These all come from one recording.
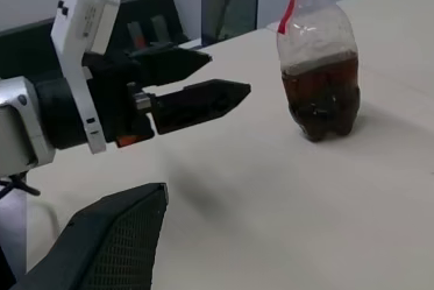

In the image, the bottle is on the right.
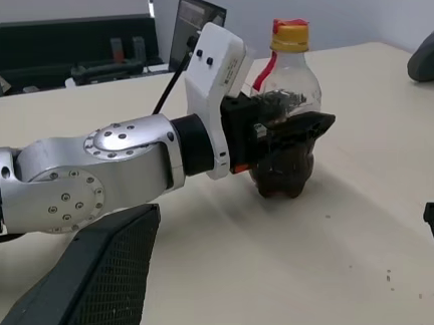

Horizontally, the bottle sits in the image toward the right.
